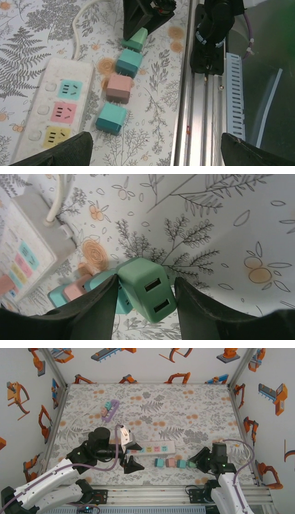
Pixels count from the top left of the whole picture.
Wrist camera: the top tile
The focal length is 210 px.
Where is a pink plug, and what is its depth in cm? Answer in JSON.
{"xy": [119, 87], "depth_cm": 37.0}
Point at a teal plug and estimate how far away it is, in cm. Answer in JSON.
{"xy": [130, 62], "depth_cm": 39.3}
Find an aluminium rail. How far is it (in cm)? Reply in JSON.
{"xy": [199, 142], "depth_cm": 38.6}
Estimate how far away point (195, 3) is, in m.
0.534
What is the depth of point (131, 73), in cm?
39.7
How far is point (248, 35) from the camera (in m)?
0.520
